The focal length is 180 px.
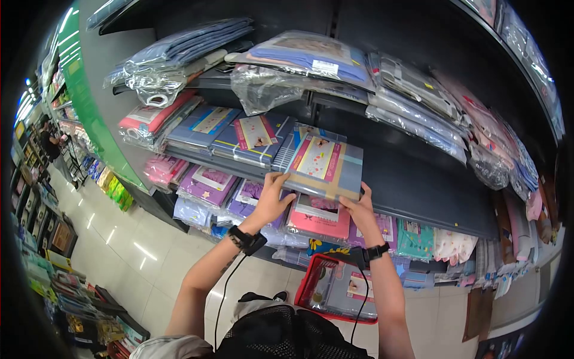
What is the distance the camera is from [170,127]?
0.670 m

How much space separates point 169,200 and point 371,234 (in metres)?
1.348

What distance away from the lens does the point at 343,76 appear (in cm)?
29.1

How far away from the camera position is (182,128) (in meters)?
0.678

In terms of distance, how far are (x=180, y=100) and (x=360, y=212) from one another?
887 millimetres

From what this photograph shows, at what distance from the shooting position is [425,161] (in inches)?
26.70

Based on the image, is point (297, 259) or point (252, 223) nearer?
point (252, 223)

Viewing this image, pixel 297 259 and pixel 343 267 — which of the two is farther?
pixel 297 259

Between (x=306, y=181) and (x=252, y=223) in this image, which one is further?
(x=306, y=181)

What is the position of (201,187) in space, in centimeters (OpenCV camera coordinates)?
(-45.5, 3.4, 86.4)

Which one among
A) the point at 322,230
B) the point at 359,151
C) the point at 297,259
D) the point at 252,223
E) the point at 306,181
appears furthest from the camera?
the point at 297,259

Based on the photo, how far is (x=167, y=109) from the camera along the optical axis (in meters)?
0.651

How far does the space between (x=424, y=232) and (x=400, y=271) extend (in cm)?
31.0

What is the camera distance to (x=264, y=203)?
46.8 centimetres

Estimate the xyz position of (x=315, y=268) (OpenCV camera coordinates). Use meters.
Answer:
(0.154, 0.546, 1.042)

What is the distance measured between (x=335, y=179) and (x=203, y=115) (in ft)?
2.127

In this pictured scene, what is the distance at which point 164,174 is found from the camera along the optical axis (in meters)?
0.854

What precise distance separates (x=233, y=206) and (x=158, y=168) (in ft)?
1.744

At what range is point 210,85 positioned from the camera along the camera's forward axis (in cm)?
40.7

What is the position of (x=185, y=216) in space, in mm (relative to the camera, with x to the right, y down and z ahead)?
(-780, 263, 1183)

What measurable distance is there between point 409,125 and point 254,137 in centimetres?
51.8

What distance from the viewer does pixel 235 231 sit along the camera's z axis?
418 mm

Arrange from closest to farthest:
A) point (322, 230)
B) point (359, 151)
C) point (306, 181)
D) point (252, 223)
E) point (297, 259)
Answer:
point (252, 223) → point (306, 181) → point (359, 151) → point (322, 230) → point (297, 259)
